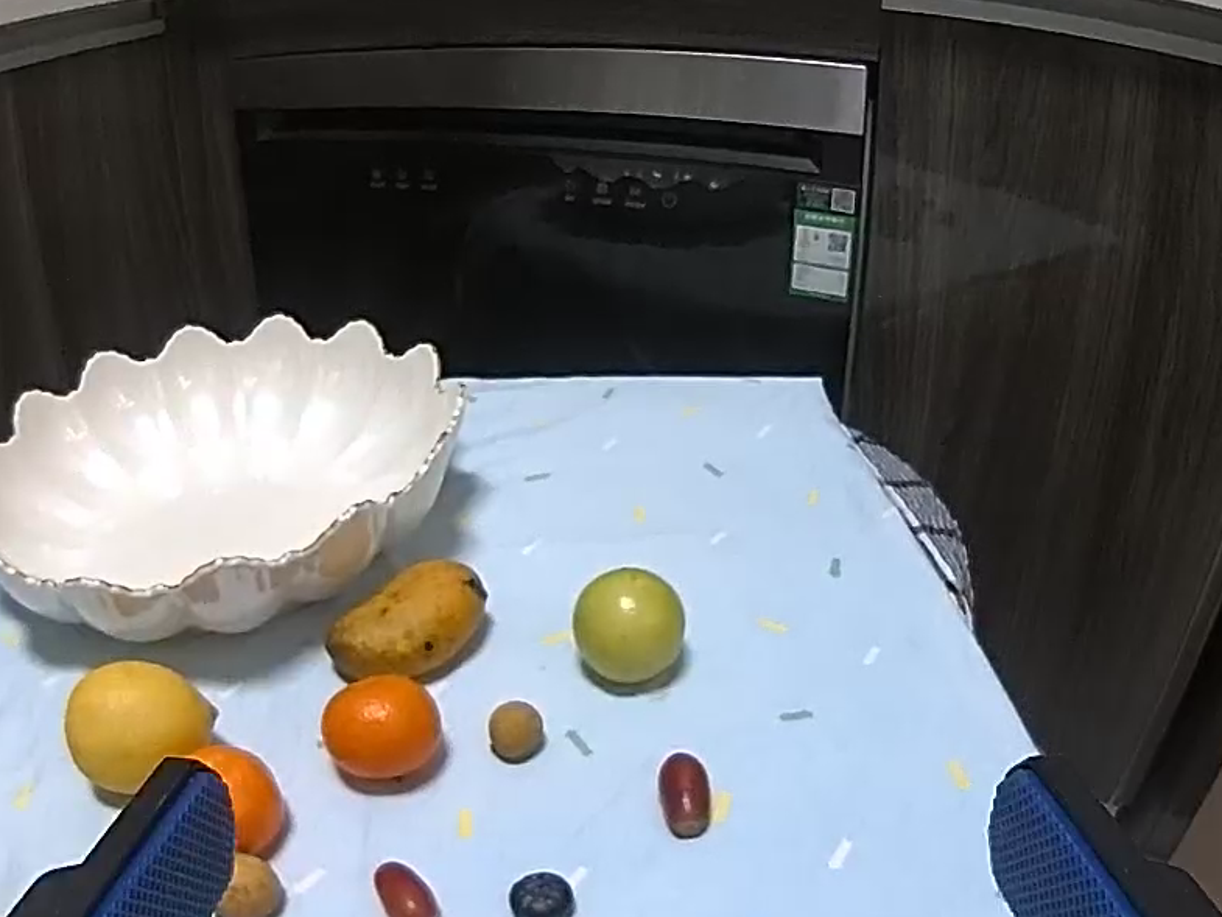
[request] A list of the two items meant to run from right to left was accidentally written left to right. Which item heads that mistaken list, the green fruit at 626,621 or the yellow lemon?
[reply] the yellow lemon
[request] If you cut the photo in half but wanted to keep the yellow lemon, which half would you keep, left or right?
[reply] left
